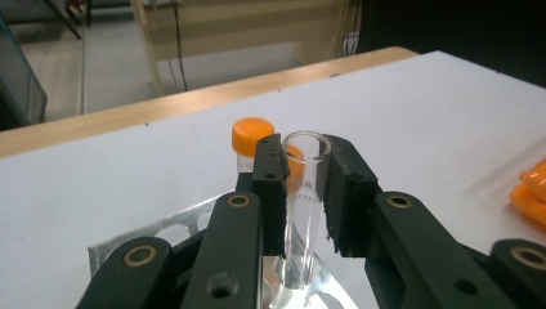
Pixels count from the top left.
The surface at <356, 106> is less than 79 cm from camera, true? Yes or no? yes
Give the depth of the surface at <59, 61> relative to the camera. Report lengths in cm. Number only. 233.3
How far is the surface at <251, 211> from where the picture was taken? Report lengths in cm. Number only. 7.0
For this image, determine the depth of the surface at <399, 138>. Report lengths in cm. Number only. 34.9
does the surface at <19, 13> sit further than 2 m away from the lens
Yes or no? yes
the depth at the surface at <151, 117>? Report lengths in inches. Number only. 16.2
